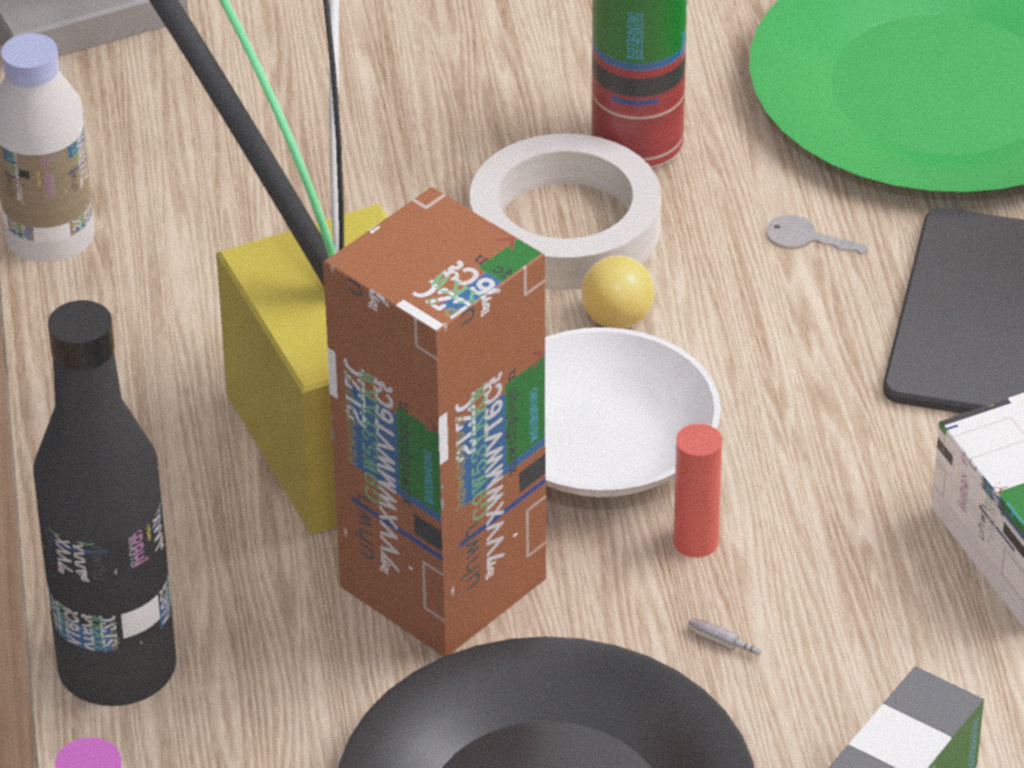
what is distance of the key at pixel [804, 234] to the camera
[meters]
2.28
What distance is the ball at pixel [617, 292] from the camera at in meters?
2.20
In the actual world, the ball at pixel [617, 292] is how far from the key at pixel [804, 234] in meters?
0.14
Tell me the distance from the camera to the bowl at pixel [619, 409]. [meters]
2.18
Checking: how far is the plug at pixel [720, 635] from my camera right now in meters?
2.05
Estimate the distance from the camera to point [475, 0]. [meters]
2.45
